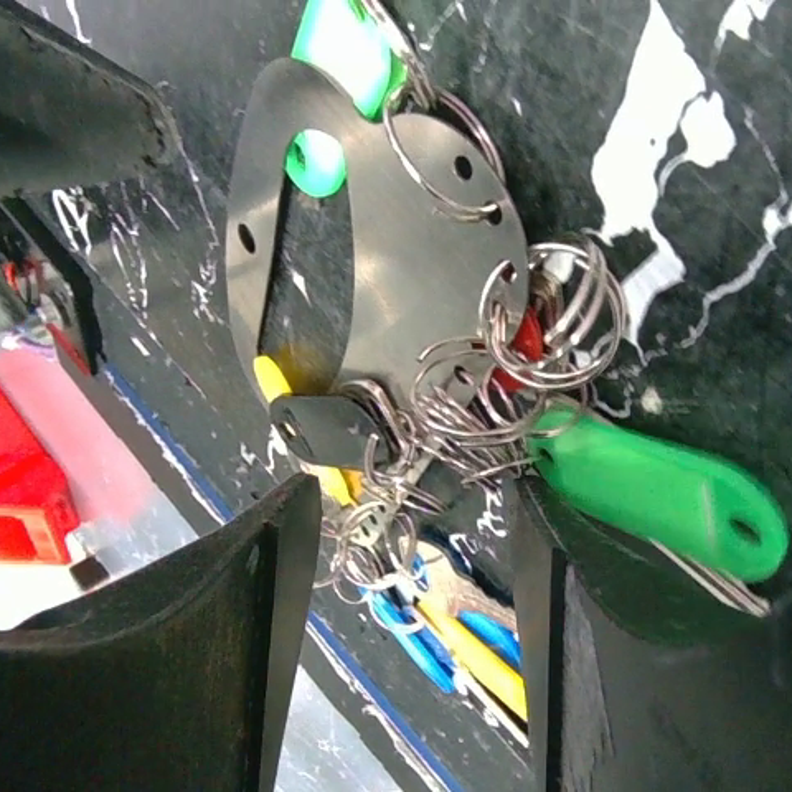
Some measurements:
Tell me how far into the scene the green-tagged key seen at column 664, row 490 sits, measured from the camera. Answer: Around 11.8 cm.
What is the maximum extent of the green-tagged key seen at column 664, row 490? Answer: Around 4.6 cm.
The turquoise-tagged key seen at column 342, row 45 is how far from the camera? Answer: Around 12.5 cm.
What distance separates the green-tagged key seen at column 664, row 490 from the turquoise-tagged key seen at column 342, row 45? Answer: Around 9.5 cm.
